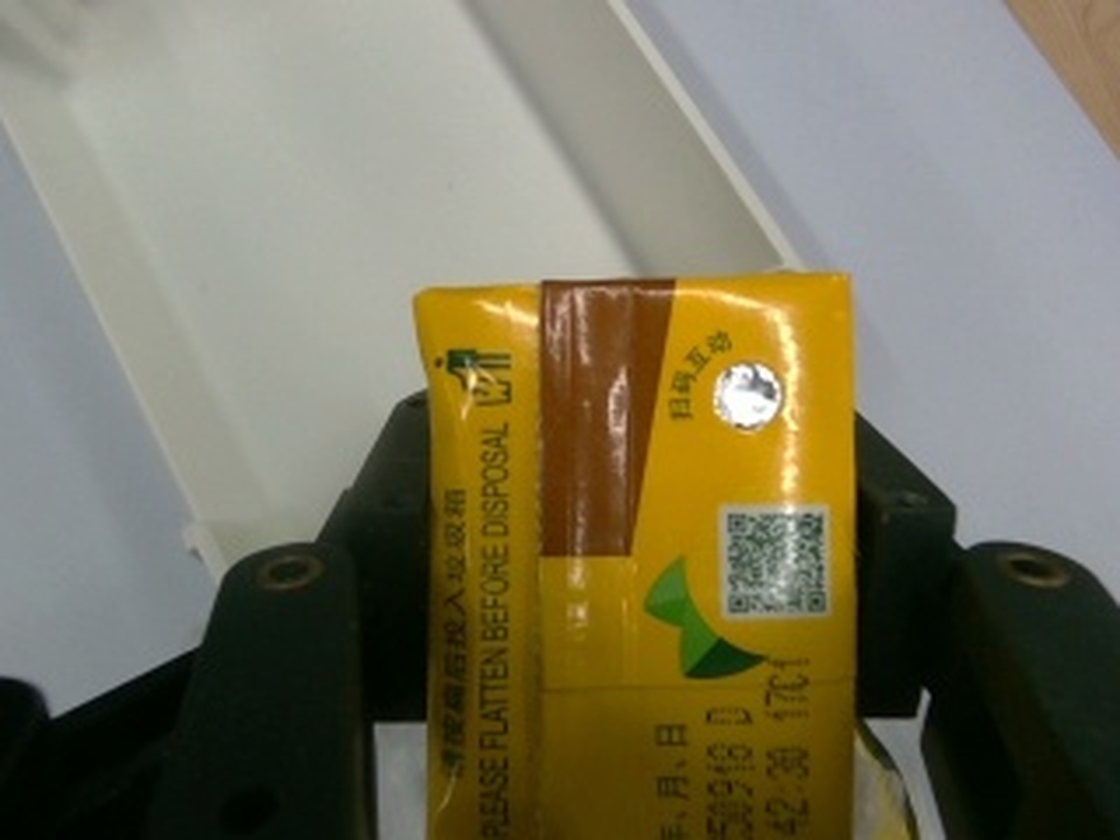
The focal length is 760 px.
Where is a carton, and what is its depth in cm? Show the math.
Position in the image: (642, 523)
Edge pixels: (431, 566), (851, 555)
Apparent span = sqrt((851 - 431)^2 + (566 - 555)^2) = 420 px
True span: about 4.3 cm
Depth = focal length * true span / apparent span = 760 * 4.3 / 420 = 7.8 cm
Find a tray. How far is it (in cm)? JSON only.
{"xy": [127, 281], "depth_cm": 29.3}
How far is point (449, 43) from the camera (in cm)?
33.1
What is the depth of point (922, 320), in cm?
31.1
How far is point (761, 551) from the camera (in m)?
0.076
